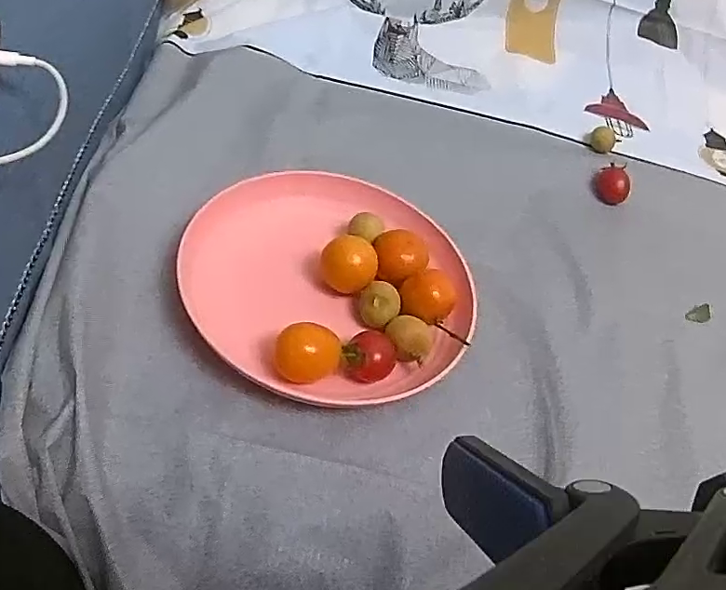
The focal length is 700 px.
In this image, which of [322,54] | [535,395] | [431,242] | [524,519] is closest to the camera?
[524,519]

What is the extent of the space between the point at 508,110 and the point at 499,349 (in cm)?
30.5

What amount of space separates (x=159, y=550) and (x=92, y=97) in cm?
33.3

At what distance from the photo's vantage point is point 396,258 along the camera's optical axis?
0.473 metres

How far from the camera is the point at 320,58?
2.182ft

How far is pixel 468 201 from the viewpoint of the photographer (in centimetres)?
57.7

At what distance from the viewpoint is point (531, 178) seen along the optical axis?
0.616 m

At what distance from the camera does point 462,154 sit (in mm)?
617

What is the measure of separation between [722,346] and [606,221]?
0.505ft

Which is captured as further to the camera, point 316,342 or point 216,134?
point 216,134

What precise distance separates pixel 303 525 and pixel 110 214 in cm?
24.6

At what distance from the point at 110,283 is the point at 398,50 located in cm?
42.4

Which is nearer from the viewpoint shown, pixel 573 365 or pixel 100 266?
pixel 100 266

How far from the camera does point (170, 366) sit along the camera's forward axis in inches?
15.77

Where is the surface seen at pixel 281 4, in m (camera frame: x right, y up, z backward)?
(-0.081, 0.320, -0.713)

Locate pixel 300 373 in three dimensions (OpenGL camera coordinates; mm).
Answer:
(-37, -46, -406)

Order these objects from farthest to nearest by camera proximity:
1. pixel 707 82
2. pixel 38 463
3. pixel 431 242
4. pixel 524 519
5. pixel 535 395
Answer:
pixel 707 82 → pixel 431 242 → pixel 535 395 → pixel 38 463 → pixel 524 519

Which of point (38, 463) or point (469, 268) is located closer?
point (38, 463)

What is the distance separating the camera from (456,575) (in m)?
0.355

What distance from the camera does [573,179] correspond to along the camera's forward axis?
2.067 ft

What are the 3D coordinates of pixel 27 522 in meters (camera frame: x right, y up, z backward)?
(-0.171, -0.122, -0.318)

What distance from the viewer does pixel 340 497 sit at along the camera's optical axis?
37.5cm

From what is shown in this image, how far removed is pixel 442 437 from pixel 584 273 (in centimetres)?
21.1
